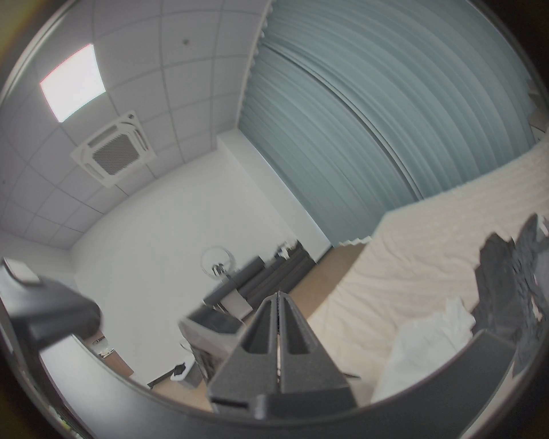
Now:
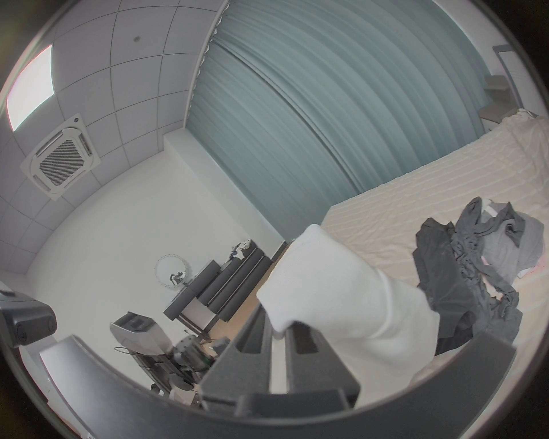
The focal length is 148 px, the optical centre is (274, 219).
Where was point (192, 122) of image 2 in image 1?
[245, 123]
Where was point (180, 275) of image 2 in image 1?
[221, 266]
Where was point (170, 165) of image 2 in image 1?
[223, 163]
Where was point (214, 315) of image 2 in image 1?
[251, 308]
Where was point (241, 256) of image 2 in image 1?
[286, 256]
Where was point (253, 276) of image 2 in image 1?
[295, 277]
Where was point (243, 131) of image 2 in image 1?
[297, 130]
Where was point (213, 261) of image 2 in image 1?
[257, 257]
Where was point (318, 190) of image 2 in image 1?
[373, 195]
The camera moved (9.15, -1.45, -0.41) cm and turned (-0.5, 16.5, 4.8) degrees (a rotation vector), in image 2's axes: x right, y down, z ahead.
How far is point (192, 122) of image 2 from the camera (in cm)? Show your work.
In image 1: (245, 123)
Lens distortion: too large to triangulate
Depth ~ 205.4 cm
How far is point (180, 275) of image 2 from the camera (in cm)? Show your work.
In image 1: (221, 266)
Lens distortion: too large to triangulate
Depth ~ 192.5 cm
